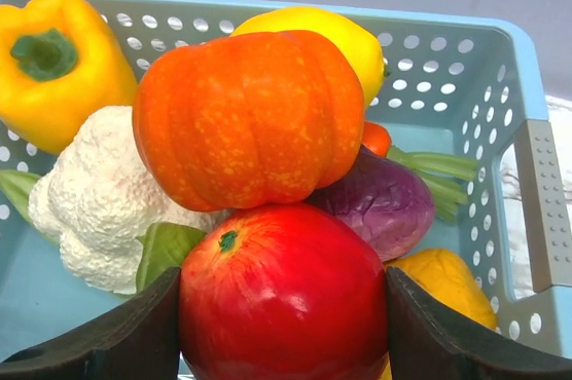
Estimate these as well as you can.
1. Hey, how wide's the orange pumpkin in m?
~0.071 metres.
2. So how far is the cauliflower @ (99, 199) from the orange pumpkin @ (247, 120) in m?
~0.088 metres.
